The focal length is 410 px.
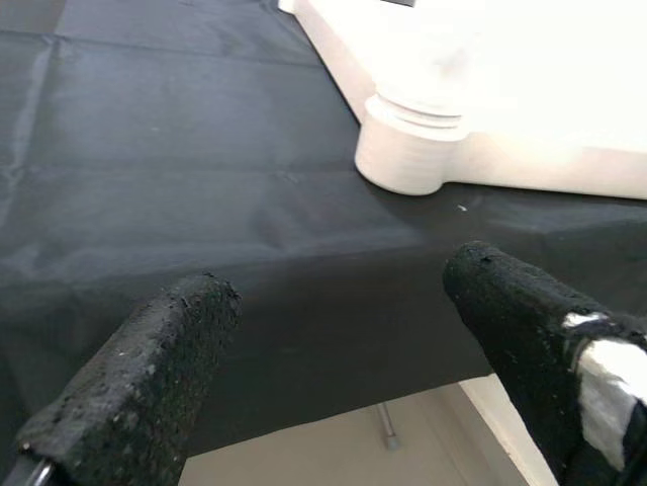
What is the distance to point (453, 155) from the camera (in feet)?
0.760

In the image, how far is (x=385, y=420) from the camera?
0.839 meters

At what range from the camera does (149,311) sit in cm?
7.4

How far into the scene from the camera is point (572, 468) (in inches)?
2.54

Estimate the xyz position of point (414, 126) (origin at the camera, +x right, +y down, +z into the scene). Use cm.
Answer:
(4.3, -5.9, 20.5)

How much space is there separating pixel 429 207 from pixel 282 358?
0.110 meters

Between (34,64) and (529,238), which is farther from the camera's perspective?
(34,64)

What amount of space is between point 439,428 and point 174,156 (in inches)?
33.08

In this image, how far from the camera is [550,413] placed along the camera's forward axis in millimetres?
68

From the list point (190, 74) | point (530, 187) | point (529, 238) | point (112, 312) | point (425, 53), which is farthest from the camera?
point (190, 74)

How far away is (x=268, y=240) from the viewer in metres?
0.175

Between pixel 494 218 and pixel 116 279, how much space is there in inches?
7.39

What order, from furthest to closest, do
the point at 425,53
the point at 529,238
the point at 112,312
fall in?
the point at 529,238
the point at 425,53
the point at 112,312

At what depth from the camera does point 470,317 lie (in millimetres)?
93

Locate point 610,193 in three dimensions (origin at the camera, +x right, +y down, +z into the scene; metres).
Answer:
(0.187, -0.033, 0.273)

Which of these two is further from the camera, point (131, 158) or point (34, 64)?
point (34, 64)

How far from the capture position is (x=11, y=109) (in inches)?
8.62

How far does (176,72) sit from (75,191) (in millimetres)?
178

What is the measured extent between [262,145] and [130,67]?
0.143 metres

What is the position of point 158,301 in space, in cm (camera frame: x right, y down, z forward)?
(-3.3, 1.1, 7.8)

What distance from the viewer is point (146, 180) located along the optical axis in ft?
0.635

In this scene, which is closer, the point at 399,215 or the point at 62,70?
the point at 399,215

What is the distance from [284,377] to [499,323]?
131mm
